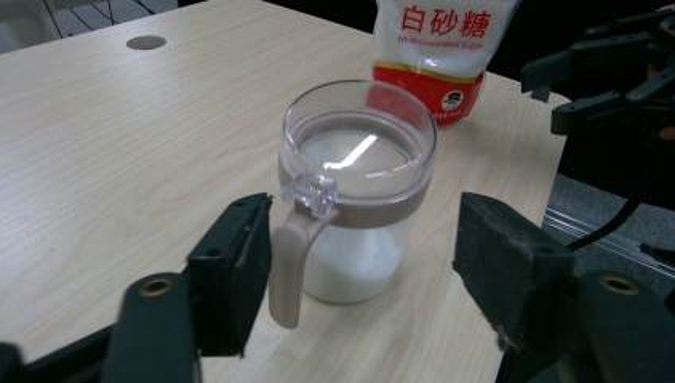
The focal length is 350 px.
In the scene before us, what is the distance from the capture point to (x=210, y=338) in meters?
0.071

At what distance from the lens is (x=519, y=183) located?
12.56 inches

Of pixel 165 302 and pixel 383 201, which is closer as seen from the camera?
pixel 165 302

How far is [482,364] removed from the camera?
20.1 cm

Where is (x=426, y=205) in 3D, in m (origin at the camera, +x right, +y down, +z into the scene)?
(0.074, 0.012, 0.289)

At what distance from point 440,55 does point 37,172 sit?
350mm

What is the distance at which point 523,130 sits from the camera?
38.5cm

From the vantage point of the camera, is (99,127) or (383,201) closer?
(383,201)

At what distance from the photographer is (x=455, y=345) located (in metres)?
0.208

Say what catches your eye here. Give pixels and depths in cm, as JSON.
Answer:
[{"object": "jar", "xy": [359, 161], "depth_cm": 17.2}]

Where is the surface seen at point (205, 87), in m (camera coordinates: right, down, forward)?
(-0.148, -0.117, 0.389)

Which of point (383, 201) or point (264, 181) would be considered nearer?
point (383, 201)

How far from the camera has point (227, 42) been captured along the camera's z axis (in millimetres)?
478

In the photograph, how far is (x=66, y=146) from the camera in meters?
0.300

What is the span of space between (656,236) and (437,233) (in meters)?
1.317

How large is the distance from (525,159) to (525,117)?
0.280ft

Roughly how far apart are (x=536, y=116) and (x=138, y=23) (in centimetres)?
55.3

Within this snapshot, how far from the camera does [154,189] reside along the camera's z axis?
0.899ft
